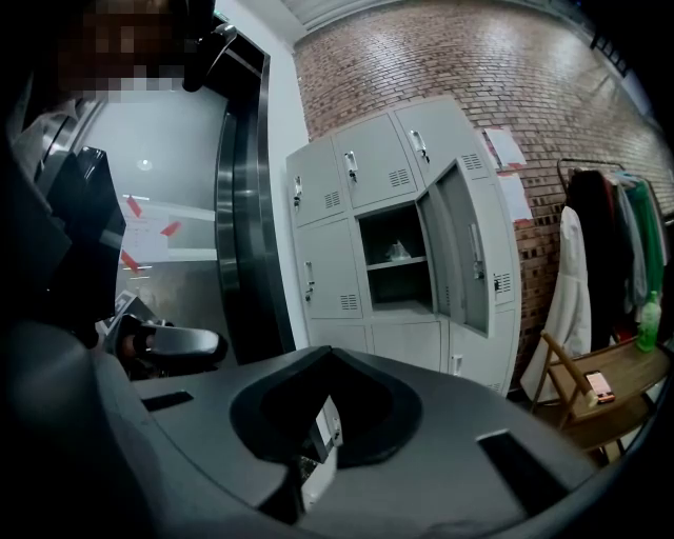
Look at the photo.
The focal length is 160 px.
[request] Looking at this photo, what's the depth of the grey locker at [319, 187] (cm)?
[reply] 70 cm
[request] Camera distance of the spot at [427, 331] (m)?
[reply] 0.52 m
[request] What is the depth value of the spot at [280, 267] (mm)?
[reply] 719 mm
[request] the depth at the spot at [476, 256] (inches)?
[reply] 12 in
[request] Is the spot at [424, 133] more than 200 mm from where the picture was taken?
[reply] yes
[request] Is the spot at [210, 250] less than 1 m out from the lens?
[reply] yes
